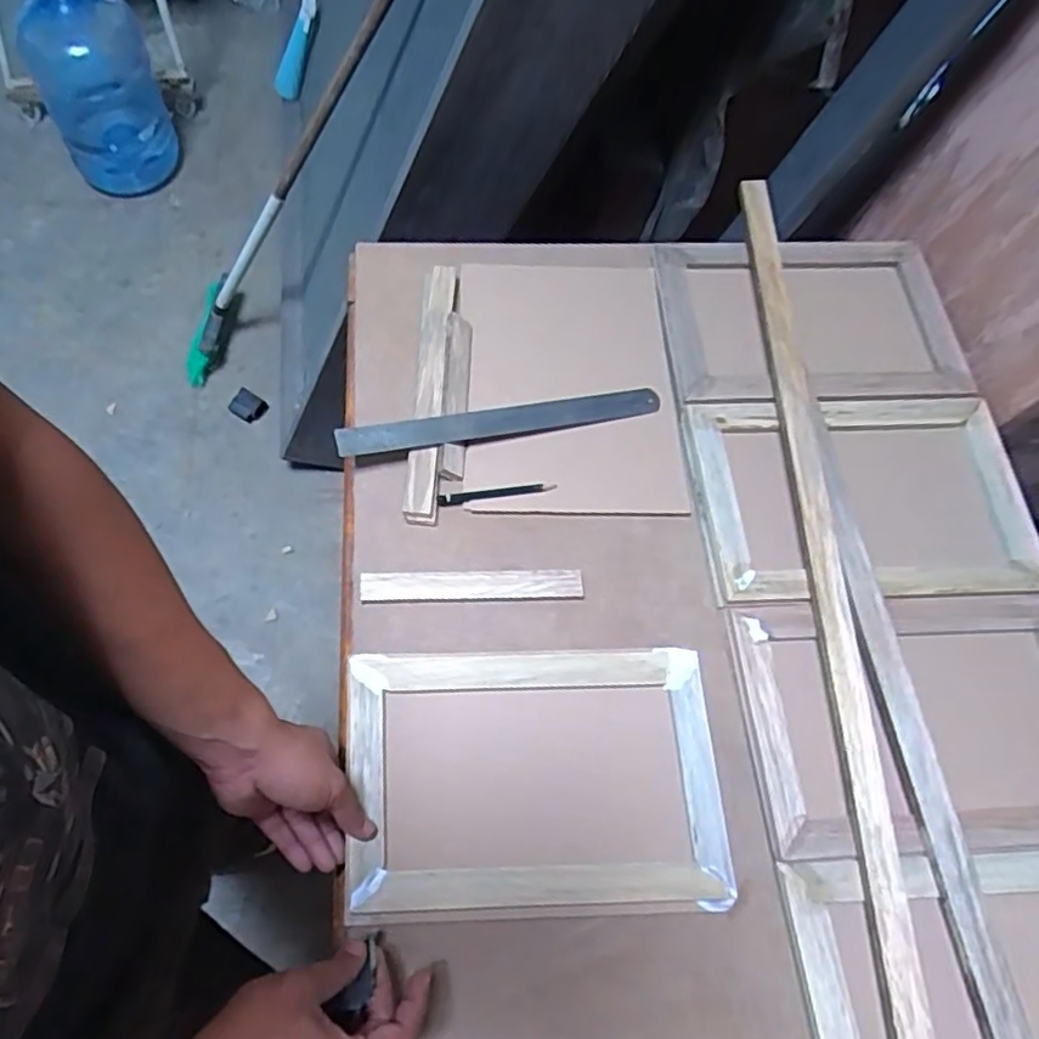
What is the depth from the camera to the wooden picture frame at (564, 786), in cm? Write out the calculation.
Opposite edges: (354, 786), (720, 786)
Actual size across the line of sight ~ 29.6 cm
Size in the image = 720 - 354 = 366 px
Focal length ~ 710 px
Distance from the camera = focal length * actual size / size in the image = 710 * 29.6 / 366 = 57.4 cm
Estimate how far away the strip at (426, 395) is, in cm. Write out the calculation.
Opposite edges: (441, 265), (418, 524)
Actual size across the line of sight ~ 25.8 cm
Size in the image = sqrt((441 - 418)**2 + (524 - 265)**2) = 260 px
Distance from the camera = focal length * actual size / size in the image = 710 * 25.8 / 260 = 70.5 cm
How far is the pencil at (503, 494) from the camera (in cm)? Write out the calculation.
Opposite edges: (438, 502), (556, 485)
Actual size across the line of sight ~ 11.2 cm
Size in the image = sqrt((556 - 438)**2 + (502 - 485)**2) = 119 px
Distance from the camera = focal length * actual size / size in the image = 710 * 11.2 / 119 = 66.8 cm
